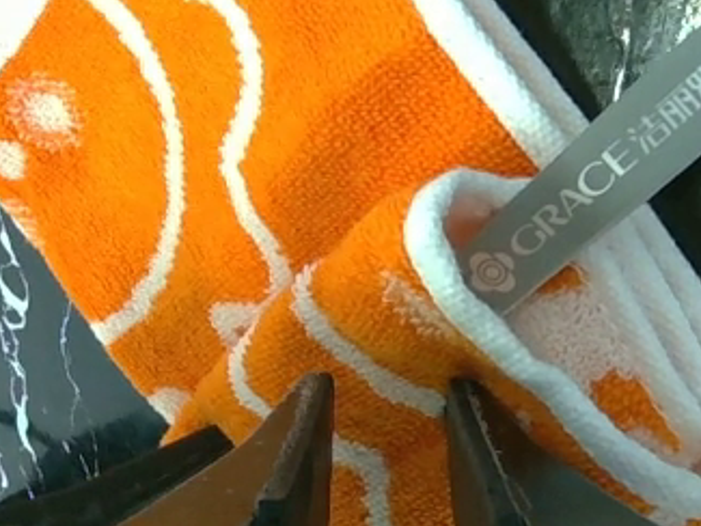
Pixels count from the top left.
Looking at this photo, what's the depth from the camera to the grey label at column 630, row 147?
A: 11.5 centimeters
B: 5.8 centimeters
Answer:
A
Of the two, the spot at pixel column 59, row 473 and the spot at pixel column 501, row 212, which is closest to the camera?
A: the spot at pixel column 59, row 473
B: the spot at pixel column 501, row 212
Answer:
B
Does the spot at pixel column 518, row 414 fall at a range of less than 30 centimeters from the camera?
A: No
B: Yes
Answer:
B
